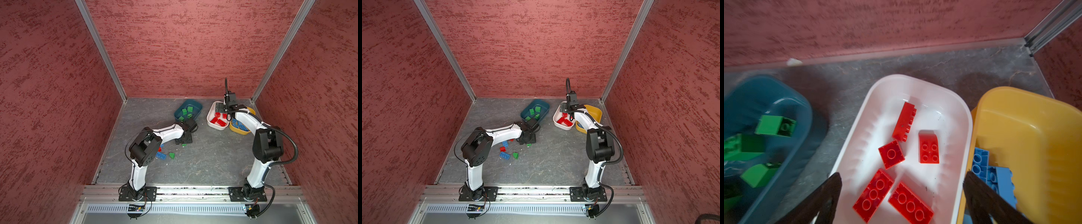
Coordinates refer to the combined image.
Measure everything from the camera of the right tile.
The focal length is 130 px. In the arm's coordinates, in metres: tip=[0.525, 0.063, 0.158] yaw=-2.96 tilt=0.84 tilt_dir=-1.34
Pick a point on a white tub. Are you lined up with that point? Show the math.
White tub: pixel (927, 108)
Going straight down, the gripper lands at: (904, 169)
Gap right in the picture: about 0.049 m
Gap up in the picture: about 0.105 m
Picture right, in the arm's axes = (cos(yaw), sin(yaw)) = (cos(-2.96), sin(-2.96)) = (-0.984, -0.181)
Picture up, in the arm's axes = (-sin(yaw), cos(yaw)) = (0.181, -0.984)
Move = gap right * picture right + gap up * picture up = 0.049 * (-0.984, -0.181) + 0.105 * (0.181, -0.984) = (-0.029, -0.112) m
New position = tip + move = (0.525, 0.063) + (-0.029, -0.112) = (0.496, -0.049) m
Distance to move = sqrt((-0.029)^2 + (-0.112)^2) = 0.116 m
Lined up (within 0.02 m)? 0.116 >= 0.02, so no
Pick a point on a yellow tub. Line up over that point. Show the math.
Yellow tub: pixel (1034, 116)
Going straight down, the gripper lands at: (904, 169)
Gap right in the picture: about 0.230 m
Gap up in the picture: about 0.080 m
Picture right, in the arm's axes = (cos(yaw), sin(yaw)) = (cos(-2.96), sin(-2.96)) = (-0.984, -0.181)
Picture up, in the arm's axes = (-sin(yaw), cos(yaw)) = (0.181, -0.984)
Move = gap right * picture right + gap up * picture up = 0.230 * (-0.984, -0.181) + 0.080 * (0.181, -0.984) = (-0.212, -0.120) m
New position = tip + move = (0.525, 0.063) + (-0.212, -0.120) = (0.313, -0.057) m
Distance to move = sqrt((-0.212)^2 + (-0.120)^2) = 0.244 m
Lined up before moving (within 0.02 m)? 0.244 >= 0.02, so no
